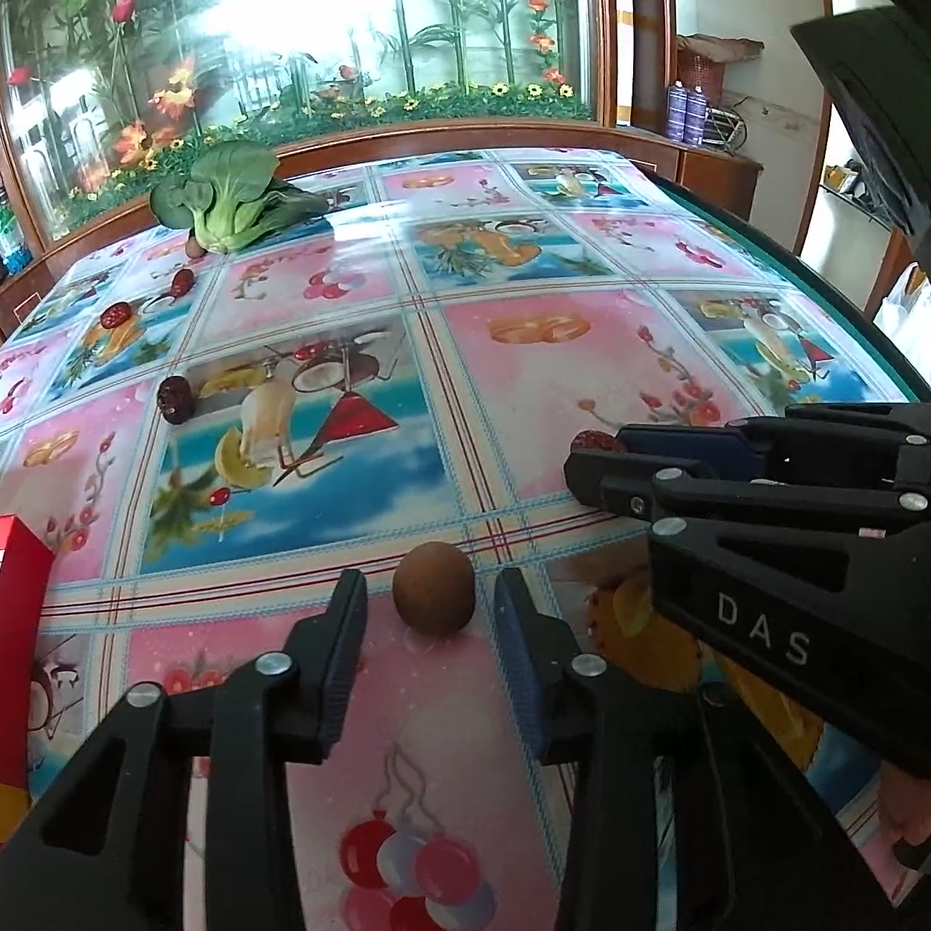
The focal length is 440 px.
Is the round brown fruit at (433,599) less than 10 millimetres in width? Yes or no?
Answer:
No.
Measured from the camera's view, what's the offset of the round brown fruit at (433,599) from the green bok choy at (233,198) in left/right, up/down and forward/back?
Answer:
Right: 168 millimetres / down: 267 millimetres / back: 187 millimetres.
